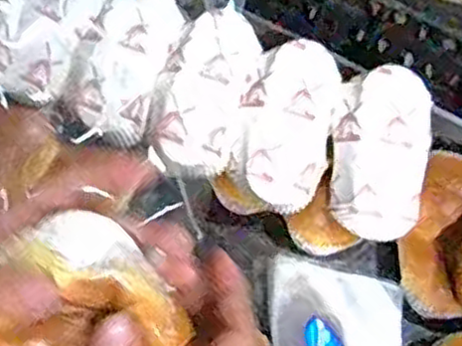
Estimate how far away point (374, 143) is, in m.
0.584
